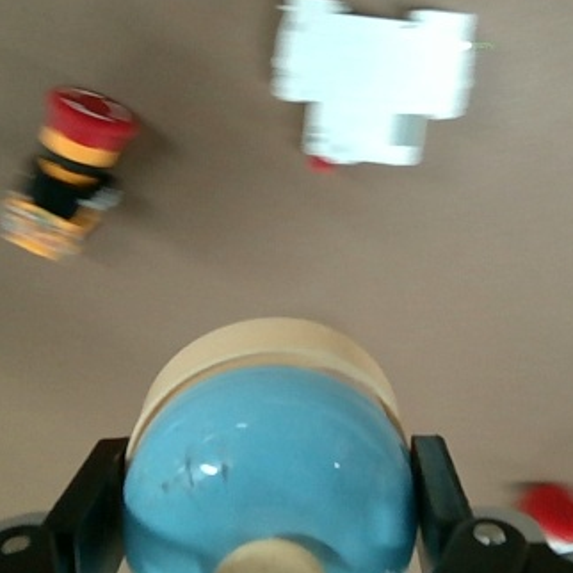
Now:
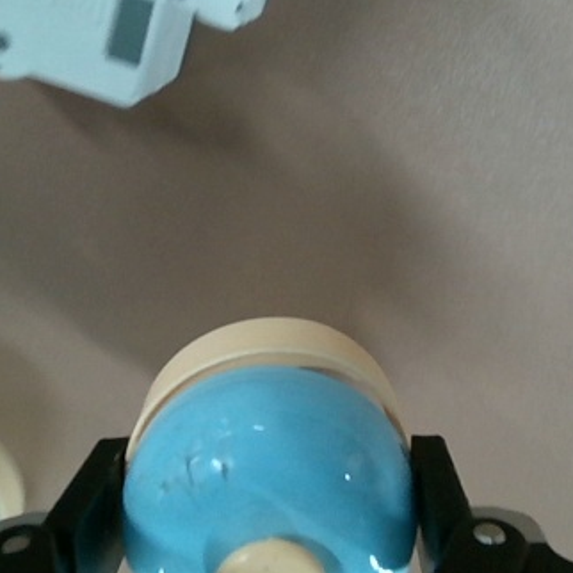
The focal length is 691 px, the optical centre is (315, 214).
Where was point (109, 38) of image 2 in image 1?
[391, 136]
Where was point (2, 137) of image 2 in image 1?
[311, 197]
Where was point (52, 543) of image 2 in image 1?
on the gripper
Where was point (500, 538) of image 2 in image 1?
on the gripper
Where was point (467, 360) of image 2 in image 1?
out of view
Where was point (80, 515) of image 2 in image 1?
on the gripper
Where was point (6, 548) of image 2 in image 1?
on the gripper
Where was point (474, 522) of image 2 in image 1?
on the gripper
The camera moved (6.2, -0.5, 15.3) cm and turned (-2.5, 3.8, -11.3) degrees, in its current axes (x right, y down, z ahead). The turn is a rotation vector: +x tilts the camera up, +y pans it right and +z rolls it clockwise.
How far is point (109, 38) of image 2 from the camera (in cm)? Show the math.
In image 1: (391, 136)
Lens distortion: small
Without the rotation = (391, 136) rotated by (2.5, -3.8, 11.3) degrees = (362, 118)
Disparity in x = 362 - 109 = 253 px
Pixels from centre = 362 - 315 = 47 px
Depth = (focal length * move right - pixels from centre * move ahead) / disparity = (691 * 6.2 - 47 * 15.3) / 253 = (4284.2 - 719.1) / 253 = 3565.1 / 253 = 14.1 cm
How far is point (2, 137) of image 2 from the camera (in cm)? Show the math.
In image 1: (311, 197)
Lens distortion: small
Without the rotation = (311, 197) rotated by (2.5, -3.8, 11.3) degrees = (272, 162)
Disparity in x = 272 - 2 = 270 px
Pixels from centre = 272 - 315 = -43 px
Depth = (focal length * move right - pixels from centre * move ahead) / disparity = (691 * 6.2 - (-43) * 15.3) / 270 = (4284.2 - (-657.9)) / 270 = 4942.1 / 270 = 18.3 cm
